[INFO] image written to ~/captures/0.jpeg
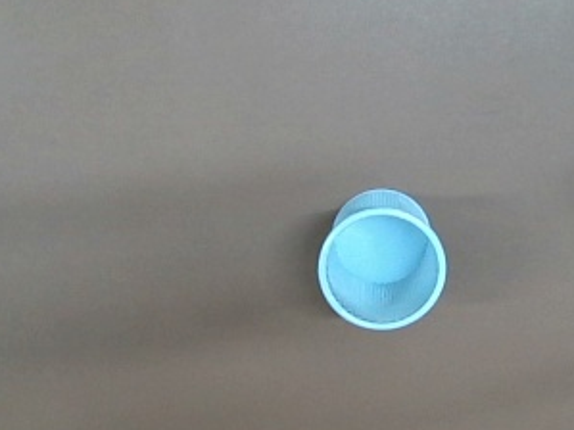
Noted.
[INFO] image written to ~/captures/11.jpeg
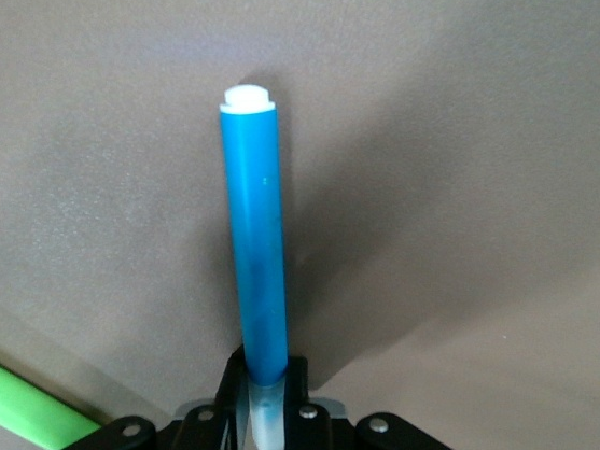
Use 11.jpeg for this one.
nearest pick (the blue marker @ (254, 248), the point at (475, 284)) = the blue marker @ (254, 248)
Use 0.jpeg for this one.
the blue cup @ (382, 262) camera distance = 613 millimetres
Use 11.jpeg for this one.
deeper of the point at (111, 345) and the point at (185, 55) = the point at (111, 345)
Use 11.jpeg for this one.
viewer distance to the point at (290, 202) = 133 millimetres
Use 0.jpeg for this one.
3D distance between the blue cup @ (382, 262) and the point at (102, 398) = 284 millimetres
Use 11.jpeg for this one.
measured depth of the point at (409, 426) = 109 millimetres
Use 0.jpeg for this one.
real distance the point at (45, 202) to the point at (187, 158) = 129 millimetres
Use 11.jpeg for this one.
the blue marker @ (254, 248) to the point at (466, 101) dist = 75 millimetres
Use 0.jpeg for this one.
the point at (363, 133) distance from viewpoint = 602 millimetres
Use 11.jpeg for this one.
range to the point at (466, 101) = 121 millimetres
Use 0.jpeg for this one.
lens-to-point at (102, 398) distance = 671 millimetres
